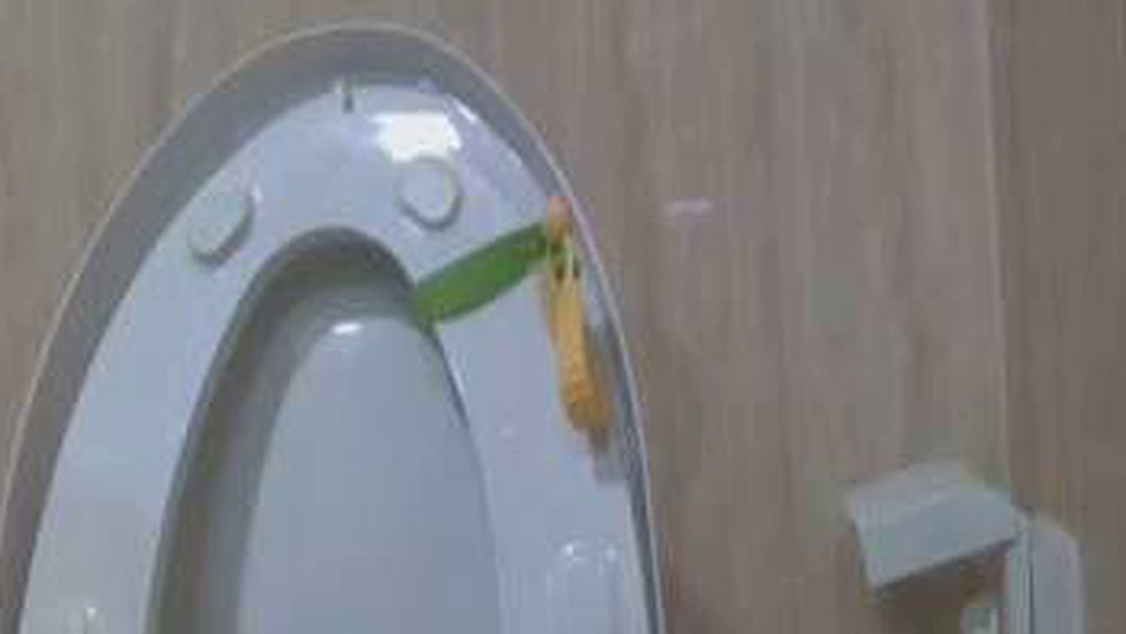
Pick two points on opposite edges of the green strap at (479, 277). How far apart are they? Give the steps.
Actual size ~ 8.2 cm
Endpoints: (416, 309), (545, 245)
Size in the image = sqrt((545 - 416)**2 + (309 - 245)**2) = 144 px
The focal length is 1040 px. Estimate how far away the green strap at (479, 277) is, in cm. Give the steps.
Distance = focal length * actual size / size in the image = 1040 * 8.2 / 144 = 59.2 cm
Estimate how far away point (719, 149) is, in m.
0.899
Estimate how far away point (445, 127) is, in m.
0.651
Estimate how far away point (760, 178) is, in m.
0.897
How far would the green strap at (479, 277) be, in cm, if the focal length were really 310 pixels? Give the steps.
Distance = focal length * actual size / size in the image = 310 * 8.2 / 144 = 17.7 cm
